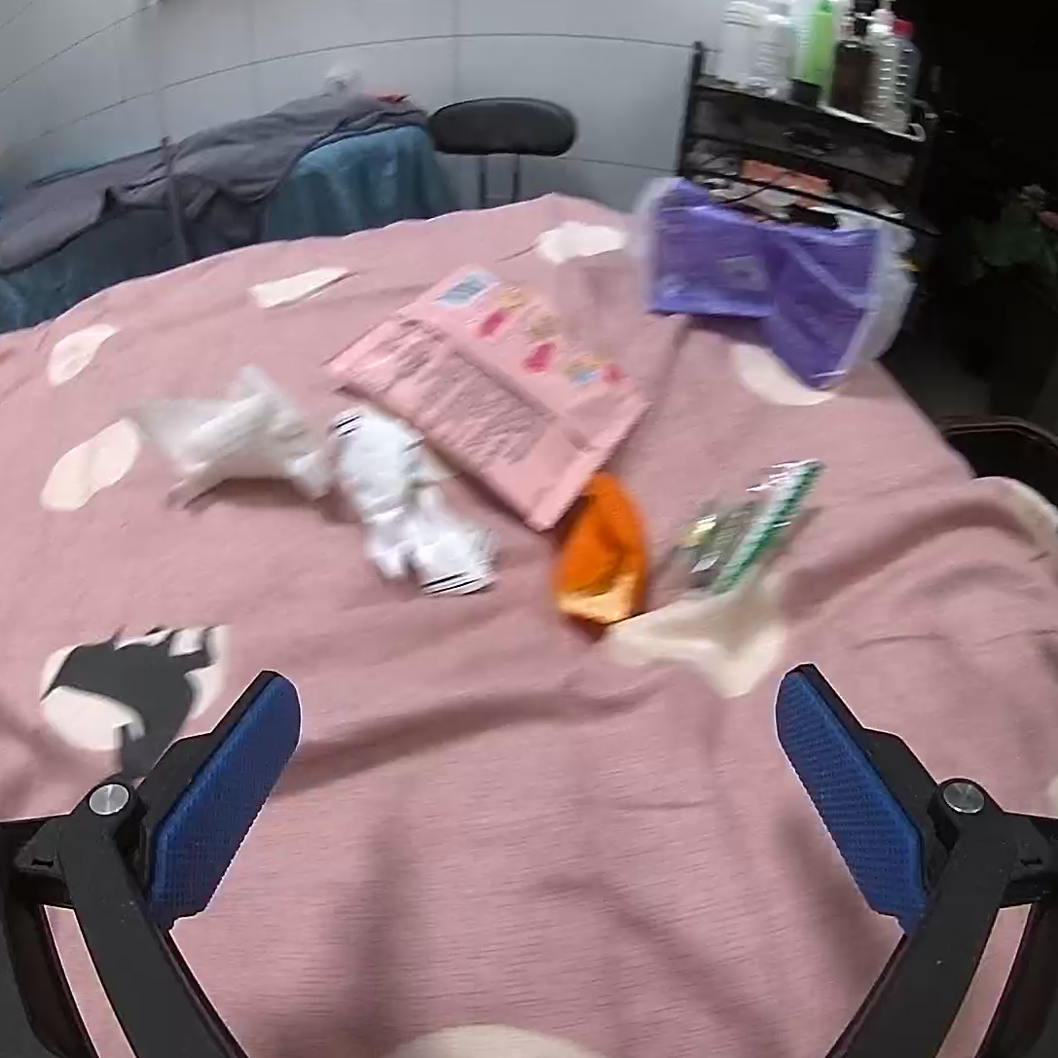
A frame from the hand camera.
depth at the pink spotted cloth ... 138 millimetres
deeper object, the cloth-covered bench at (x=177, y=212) vs the orange wrapper at (x=602, y=558) ... the cloth-covered bench
distance the orange wrapper at (x=602, y=558) to the chair at (x=503, y=129) ... 1166 millimetres
farther object (the purple plastic bag | the green wrapper at (x=755, y=535)) ... the purple plastic bag
larger camera distance the chair or the pink flat packet ... the chair
